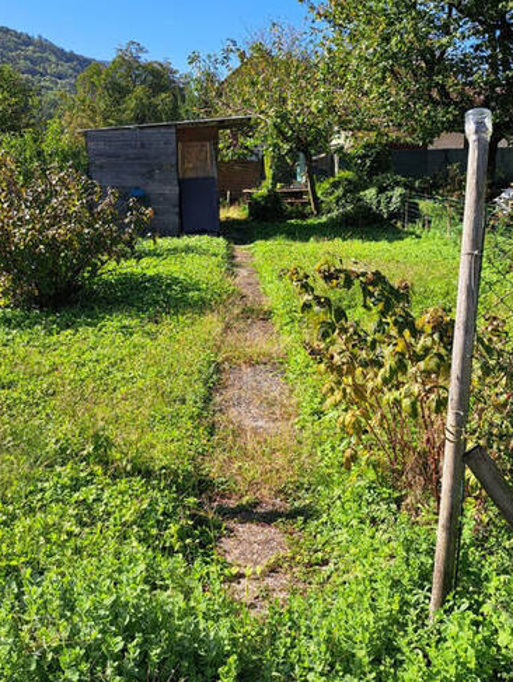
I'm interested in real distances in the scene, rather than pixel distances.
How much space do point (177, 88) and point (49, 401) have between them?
47.1m

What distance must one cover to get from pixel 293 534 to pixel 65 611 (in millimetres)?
1492

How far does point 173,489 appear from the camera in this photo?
373cm

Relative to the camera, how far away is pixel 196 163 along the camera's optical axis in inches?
634

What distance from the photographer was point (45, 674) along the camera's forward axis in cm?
200

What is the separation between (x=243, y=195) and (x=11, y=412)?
60.9 ft

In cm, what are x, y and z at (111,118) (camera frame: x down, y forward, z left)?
(-1597, 3807, 1041)

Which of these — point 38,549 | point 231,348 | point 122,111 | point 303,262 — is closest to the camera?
point 38,549

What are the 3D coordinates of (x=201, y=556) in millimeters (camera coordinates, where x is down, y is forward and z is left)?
(1098, 3103, 295)

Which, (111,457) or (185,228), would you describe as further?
(185,228)

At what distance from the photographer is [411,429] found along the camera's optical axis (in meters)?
3.40

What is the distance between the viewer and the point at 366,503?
339 cm

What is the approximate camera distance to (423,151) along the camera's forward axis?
27.6 meters

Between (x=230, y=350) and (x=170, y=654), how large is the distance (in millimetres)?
4352

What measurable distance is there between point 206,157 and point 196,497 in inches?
543

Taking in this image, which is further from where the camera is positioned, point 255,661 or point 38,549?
point 38,549

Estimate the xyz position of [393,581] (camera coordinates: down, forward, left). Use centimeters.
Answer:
(100, 257, -57)

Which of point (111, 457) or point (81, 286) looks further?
point (81, 286)

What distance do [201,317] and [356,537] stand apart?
478cm

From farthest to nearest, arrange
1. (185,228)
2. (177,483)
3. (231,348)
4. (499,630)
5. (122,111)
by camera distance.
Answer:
(122,111) > (185,228) > (231,348) > (177,483) > (499,630)

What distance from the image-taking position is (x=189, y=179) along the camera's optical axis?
1571 centimetres

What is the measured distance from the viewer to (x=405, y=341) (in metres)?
2.96

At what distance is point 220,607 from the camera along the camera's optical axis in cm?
254
